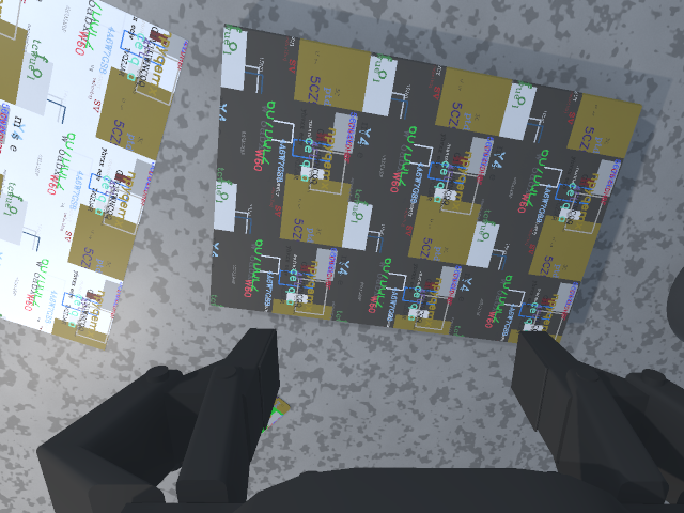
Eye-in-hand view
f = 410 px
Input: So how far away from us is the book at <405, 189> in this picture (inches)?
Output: 9.4 inches
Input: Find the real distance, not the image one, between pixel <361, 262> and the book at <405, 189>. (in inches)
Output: 2.0 inches
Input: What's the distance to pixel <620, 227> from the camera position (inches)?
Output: 10.3 inches
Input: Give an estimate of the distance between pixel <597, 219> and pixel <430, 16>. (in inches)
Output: 6.1 inches
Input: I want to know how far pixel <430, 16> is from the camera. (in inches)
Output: 8.9 inches
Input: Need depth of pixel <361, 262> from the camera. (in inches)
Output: 9.9 inches
